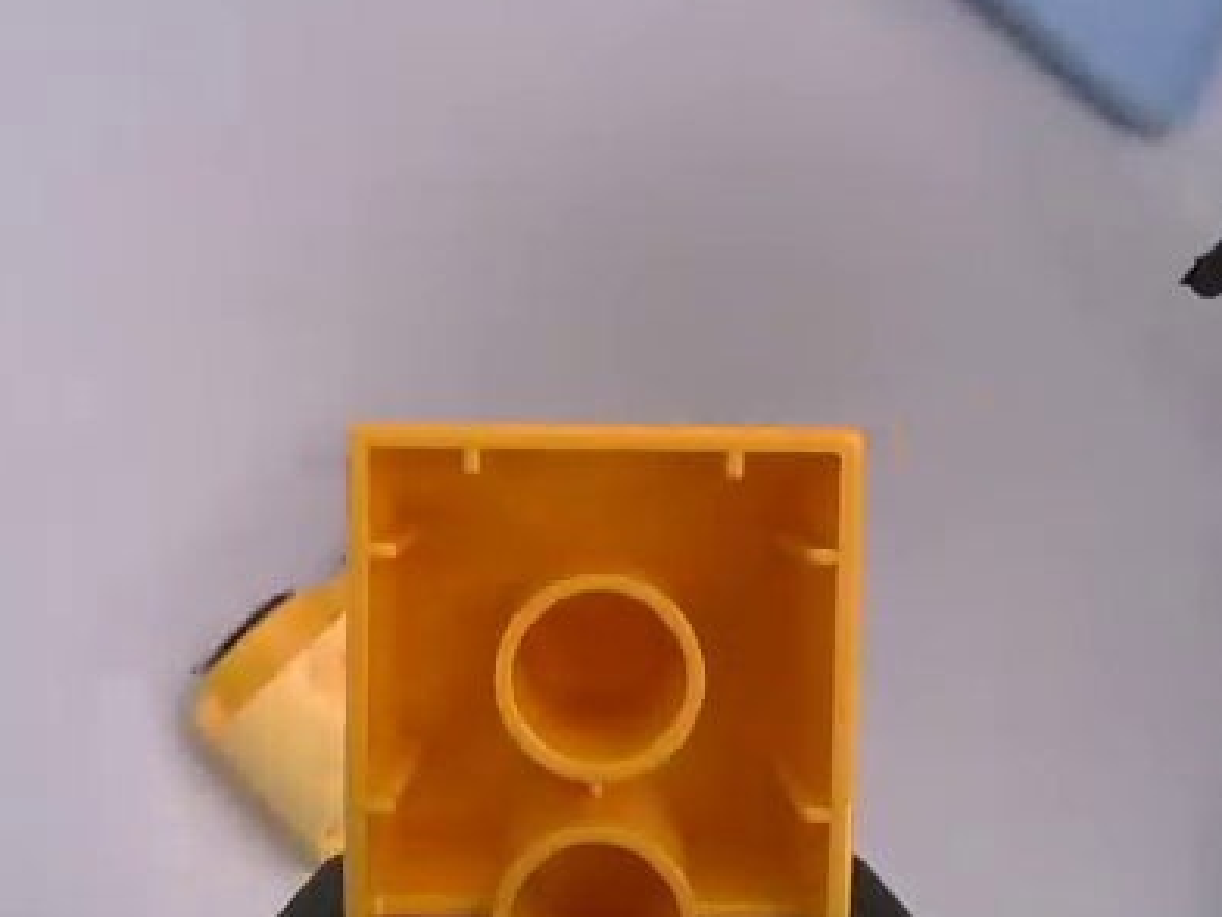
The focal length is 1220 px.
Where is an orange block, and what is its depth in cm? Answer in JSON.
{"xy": [603, 722], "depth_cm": 7.7}
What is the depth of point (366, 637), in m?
0.07
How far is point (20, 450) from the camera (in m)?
0.29
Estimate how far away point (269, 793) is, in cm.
25.7
